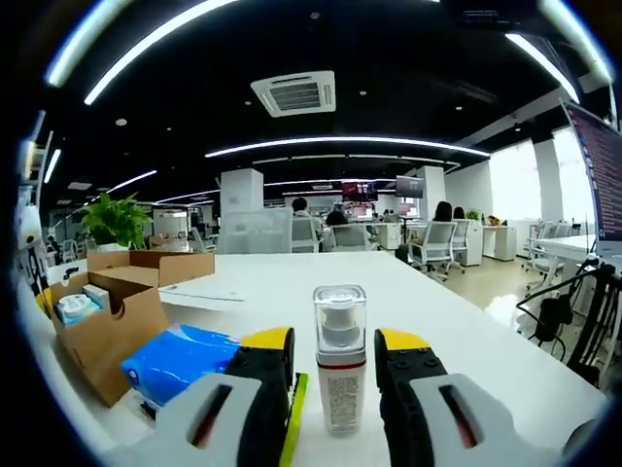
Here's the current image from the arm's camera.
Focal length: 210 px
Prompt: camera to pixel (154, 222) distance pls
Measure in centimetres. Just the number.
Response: 370

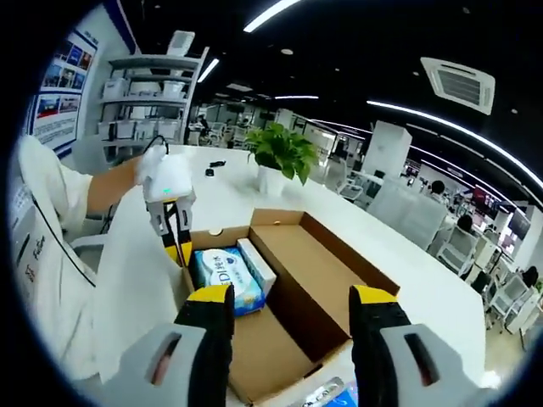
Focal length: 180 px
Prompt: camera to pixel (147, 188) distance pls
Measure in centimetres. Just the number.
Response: 21

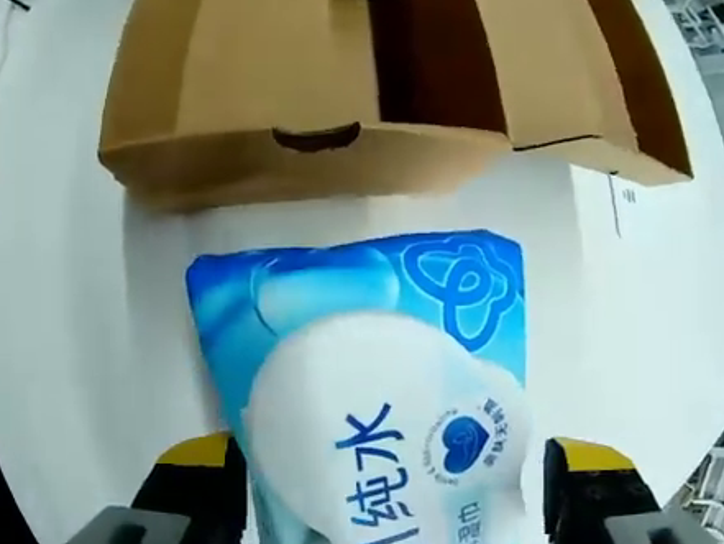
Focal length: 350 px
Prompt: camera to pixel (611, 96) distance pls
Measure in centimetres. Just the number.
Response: 16

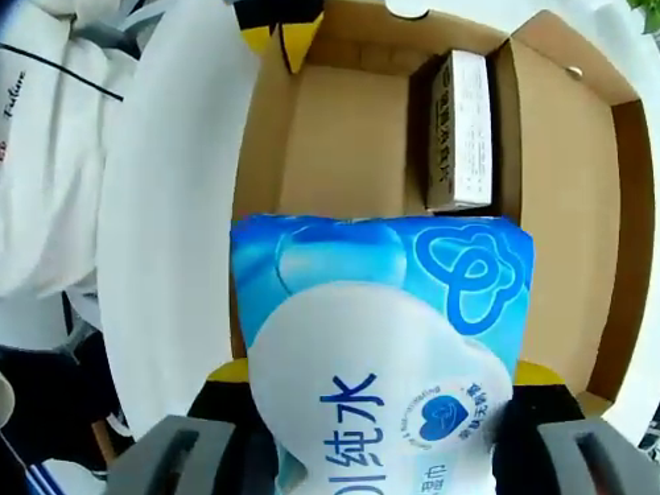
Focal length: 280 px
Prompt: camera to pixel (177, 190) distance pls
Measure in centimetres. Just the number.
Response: 22

